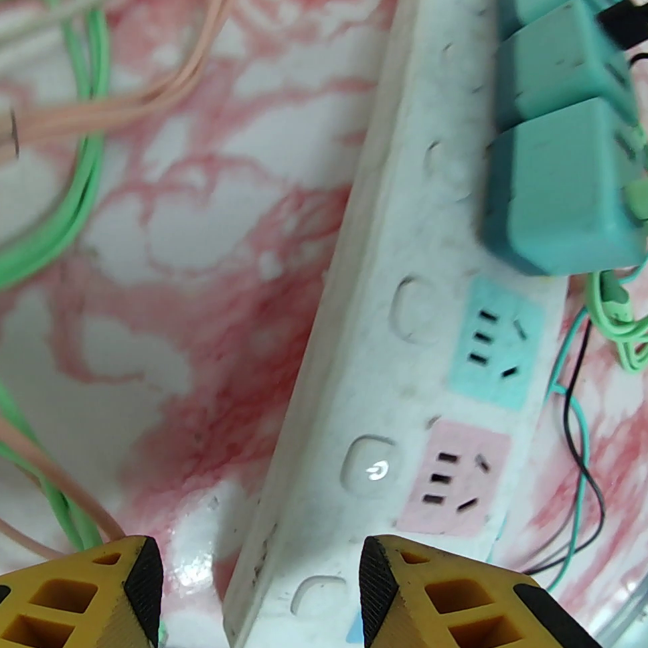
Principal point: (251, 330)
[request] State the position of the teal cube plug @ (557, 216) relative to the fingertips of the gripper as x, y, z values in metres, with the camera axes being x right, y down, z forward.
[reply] (0.075, -0.073, -0.007)
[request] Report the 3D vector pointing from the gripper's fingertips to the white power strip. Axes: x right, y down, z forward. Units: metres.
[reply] (0.046, -0.027, 0.020)
